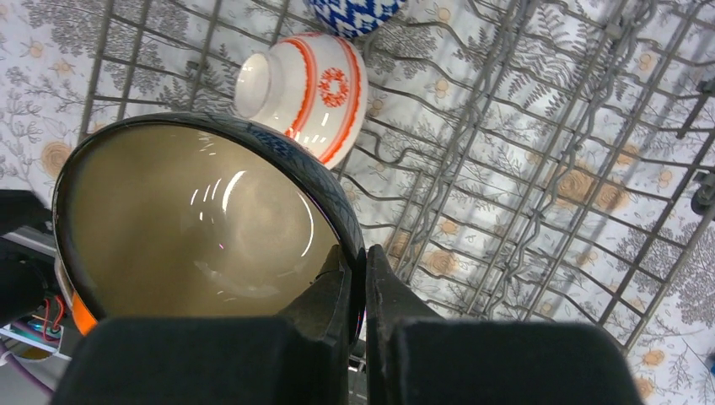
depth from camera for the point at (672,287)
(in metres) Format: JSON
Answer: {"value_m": 0.362}
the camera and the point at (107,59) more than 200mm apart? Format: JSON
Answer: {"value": true}
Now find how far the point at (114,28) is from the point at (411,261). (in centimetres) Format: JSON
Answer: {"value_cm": 35.9}
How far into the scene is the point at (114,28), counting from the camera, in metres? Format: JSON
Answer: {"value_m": 0.335}
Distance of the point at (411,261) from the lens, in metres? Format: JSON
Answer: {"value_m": 0.368}
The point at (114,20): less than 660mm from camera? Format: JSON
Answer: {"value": true}
